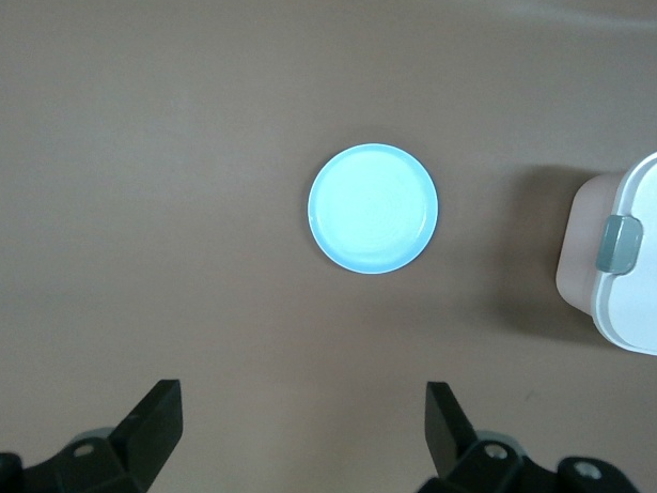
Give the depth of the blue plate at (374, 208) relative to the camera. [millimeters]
606 mm

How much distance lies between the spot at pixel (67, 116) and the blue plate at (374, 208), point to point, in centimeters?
47 cm

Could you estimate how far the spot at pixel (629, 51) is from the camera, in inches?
23 in

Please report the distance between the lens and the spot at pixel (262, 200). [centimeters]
61 cm

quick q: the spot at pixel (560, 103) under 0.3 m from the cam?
no

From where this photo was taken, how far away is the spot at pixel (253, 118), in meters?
0.60 m

